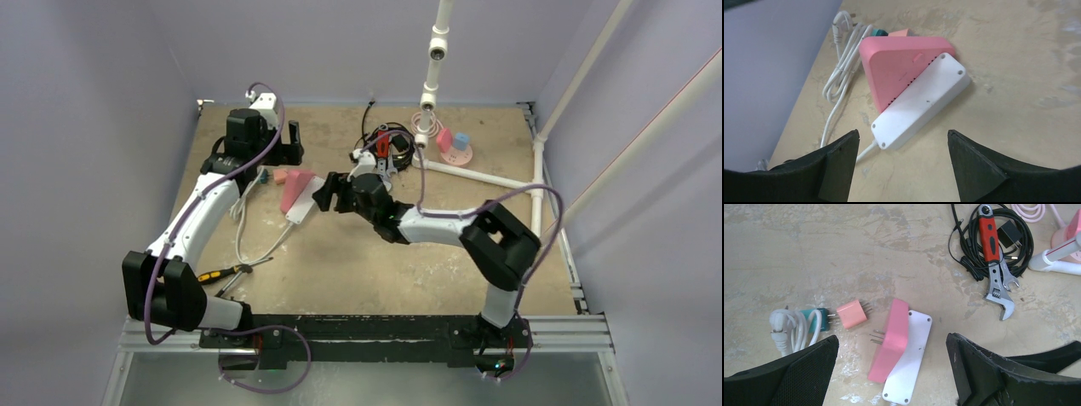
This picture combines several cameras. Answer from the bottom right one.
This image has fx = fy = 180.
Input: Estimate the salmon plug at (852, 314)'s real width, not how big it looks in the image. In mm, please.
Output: About 41 millimeters across.
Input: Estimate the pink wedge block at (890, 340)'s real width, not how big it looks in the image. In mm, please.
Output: About 31 millimeters across.
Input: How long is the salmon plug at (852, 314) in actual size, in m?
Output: Estimated 0.059 meters.
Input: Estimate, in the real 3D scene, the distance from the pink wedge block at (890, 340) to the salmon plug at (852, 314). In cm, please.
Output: They're about 11.6 centimeters apart.
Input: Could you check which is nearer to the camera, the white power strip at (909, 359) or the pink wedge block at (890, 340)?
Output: The pink wedge block is the nearer one.
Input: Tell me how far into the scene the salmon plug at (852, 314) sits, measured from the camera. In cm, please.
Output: About 31.5 centimeters from the camera.
